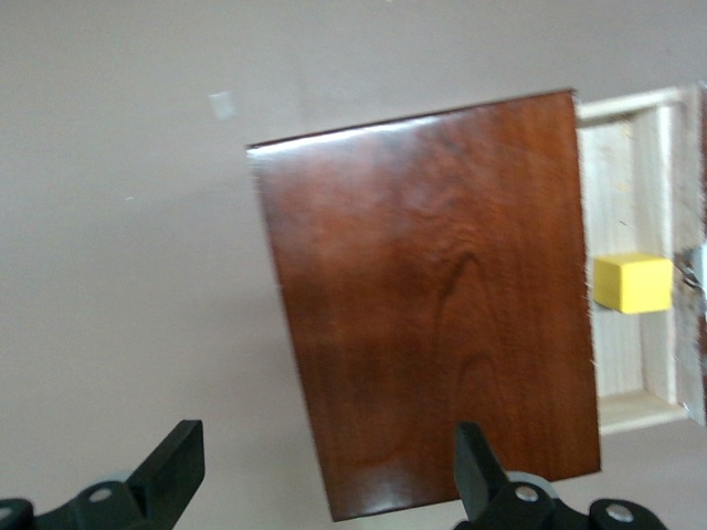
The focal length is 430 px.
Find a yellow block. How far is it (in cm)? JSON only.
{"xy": [632, 282], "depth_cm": 40.4}
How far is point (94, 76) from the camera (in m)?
0.504
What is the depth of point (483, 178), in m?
0.336
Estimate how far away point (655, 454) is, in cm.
63.2
